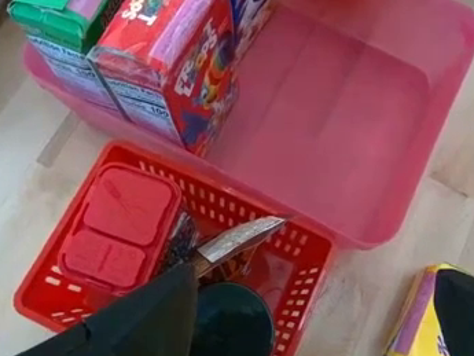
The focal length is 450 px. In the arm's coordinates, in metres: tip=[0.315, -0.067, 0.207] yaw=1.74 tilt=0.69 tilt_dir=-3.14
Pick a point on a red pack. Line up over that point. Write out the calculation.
Red pack: at (161, 54)
Going straight down, the gripper lands at: (274, 318)
Offset right in the picture ~ -0.056 m
Offset up in the picture ~ 0.119 m
Picture right, in the arm's axes = (cos(yaw), sin(yaw)) = (cos(1.74), sin(1.74)) = (-0.168, 0.986)
Picture up, in the arm's axes = (-sin(yaw), cos(yaw)) = (-0.986, -0.168)
Move = offset right * picture right + offset up * picture up = -0.056 * (-0.168, 0.986) + 0.119 * (-0.986, -0.168) = (-0.108, -0.075) m
Target = tip + move = (0.315, -0.067) + (-0.108, -0.075) = (0.207, -0.142) m
Distance to move = sqrt((-0.108)**2 + (-0.075)**2) = 0.131 m
Lined up before moving (within 0.02 m)? 0.131 >= 0.02, so no
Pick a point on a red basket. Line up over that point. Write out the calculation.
Red basket: at (51, 297)
Going straight down, the gripper lands at: (274, 318)
Offset right in the picture ~ -0.119 m
Offset up in the picture ~ 0.016 m
Picture right, in the arm's axes = (cos(yaw), sin(yaw)) = (cos(1.74), sin(1.74)) = (-0.168, 0.986)
Picture up, in the arm's axes = (-sin(yaw), cos(yaw)) = (-0.986, -0.168)
Move = offset right * picture right + offset up * picture up = -0.119 * (-0.168, 0.986) + 0.016 * (-0.986, -0.168) = (0.004, -0.120) m
Target = tip + move = (0.315, -0.067) + (0.004, -0.120) = (0.319, -0.187) m
Distance to move = sqrt(0.004**2 + (-0.120)**2) = 0.120 m
Lined up before moving (within 0.02 m)? 0.120 >= 0.02, so no
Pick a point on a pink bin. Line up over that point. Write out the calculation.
Pink bin: at (353, 66)
Going straight down, the gripper lands at: (274, 318)
Offset right in the picture ~ 0.076 m
Offset up in the picture ~ 0.207 m
Picture right, in the arm's axes = (cos(yaw), sin(yaw)) = (cos(1.74), sin(1.74)) = (-0.168, 0.986)
Picture up, in the arm's axes = (-sin(yaw), cos(yaw)) = (-0.986, -0.168)
Move = offset right * picture right + offset up * picture up = 0.076 * (-0.168, 0.986) + 0.207 * (-0.986, -0.168) = (-0.217, 0.040) m
Target = tip + move = (0.315, -0.067) + (-0.217, 0.040) = (0.098, -0.027) m
Distance to move = sqrt((-0.217)**2 + 0.040**2) = 0.221 m
Lined up before moving (within 0.02 m)? 0.221 >= 0.02, so no
